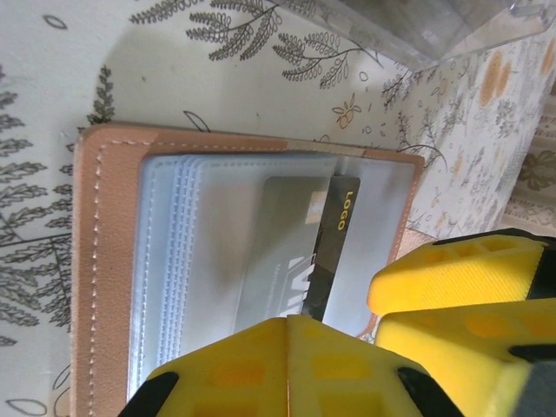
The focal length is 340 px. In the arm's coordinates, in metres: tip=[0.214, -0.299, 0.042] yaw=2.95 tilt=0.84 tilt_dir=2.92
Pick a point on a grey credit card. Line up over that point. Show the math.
Grey credit card: pixel (281, 262)
Going straight down, the gripper lands at: (249, 307)
Error right in the picture: about 0.014 m
Error up in the picture: about 0.009 m
Picture right, in the arm's axes = (cos(yaw), sin(yaw)) = (cos(2.95), sin(2.95)) = (-0.982, 0.190)
Picture up, in the arm's axes = (-sin(yaw), cos(yaw)) = (-0.190, -0.982)
Move = error right * picture right + error up * picture up = 0.014 * (-0.982, 0.190) + 0.009 * (-0.190, -0.982) = (-0.015, -0.006) m
Target = tip + move = (0.214, -0.299) + (-0.015, -0.006) = (0.199, -0.305) m
Distance to move = sqrt((-0.015)^2 + (-0.006)^2) = 0.016 m
Lined up before the move (within 0.02 m)? 0.016 < 0.02, so yes
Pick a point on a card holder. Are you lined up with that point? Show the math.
Card holder: pixel (116, 156)
Going straight down, the gripper lands at: (249, 307)
Error right in the picture: about -0.026 m
Error up in the picture: about 0.053 m
Picture right, in the arm's axes = (cos(yaw), sin(yaw)) = (cos(2.95), sin(2.95)) = (-0.982, 0.190)
Picture up, in the arm's axes = (-sin(yaw), cos(yaw)) = (-0.190, -0.982)
Move = error right * picture right + error up * picture up = -0.026 * (-0.982, 0.190) + 0.053 * (-0.190, -0.982) = (0.015, -0.057) m
Target = tip + move = (0.214, -0.299) + (0.015, -0.057) = (0.229, -0.356) m
Distance to move = sqrt(0.015^2 + (-0.057)^2) = 0.059 m
Lined up (within 0.02 m)? 0.059 >= 0.02, so no
